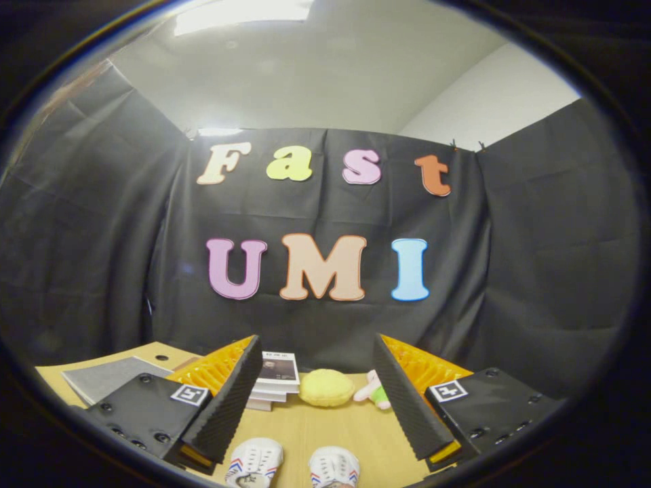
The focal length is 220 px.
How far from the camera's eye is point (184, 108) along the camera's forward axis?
1.148 m

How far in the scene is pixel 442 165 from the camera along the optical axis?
1104 millimetres

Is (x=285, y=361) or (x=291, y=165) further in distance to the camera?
(x=291, y=165)

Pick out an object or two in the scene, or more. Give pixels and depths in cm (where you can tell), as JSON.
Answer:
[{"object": "grey flat sheet", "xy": [109, 375]}, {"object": "yellow plush toy", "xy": [326, 388], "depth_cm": 50.0}]

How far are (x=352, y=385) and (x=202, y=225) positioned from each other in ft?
3.685

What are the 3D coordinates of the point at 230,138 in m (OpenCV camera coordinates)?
(-0.626, -0.819, 1.242)

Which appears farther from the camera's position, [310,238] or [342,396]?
[310,238]

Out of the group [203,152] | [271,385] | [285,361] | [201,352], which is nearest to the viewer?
[271,385]

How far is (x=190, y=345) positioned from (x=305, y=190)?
1.124m

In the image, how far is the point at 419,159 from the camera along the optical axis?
1118 millimetres

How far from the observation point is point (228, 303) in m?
0.989

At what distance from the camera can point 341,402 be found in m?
0.479

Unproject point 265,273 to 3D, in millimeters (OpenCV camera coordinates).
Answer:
(-283, 158, 1016)

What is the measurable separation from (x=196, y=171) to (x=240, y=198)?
0.440 m

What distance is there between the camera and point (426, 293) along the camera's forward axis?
934 mm

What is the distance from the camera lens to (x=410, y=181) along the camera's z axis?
3.555ft

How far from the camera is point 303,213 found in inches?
42.24

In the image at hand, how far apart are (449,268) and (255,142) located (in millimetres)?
1360
